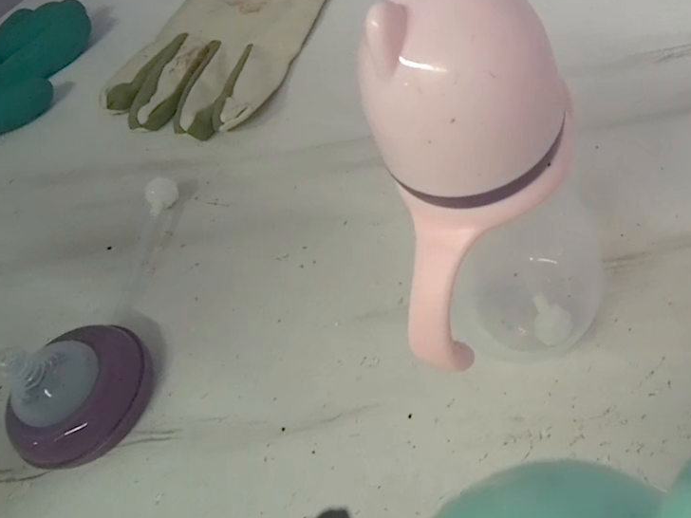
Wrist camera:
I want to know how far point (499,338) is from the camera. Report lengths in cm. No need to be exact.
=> 32cm
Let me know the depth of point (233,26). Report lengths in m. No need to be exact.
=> 0.55m
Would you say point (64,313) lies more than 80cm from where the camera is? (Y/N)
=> N
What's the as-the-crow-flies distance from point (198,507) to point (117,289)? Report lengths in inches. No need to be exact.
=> 6in
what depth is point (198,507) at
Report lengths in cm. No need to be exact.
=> 35cm
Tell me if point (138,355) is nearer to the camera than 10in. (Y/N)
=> N
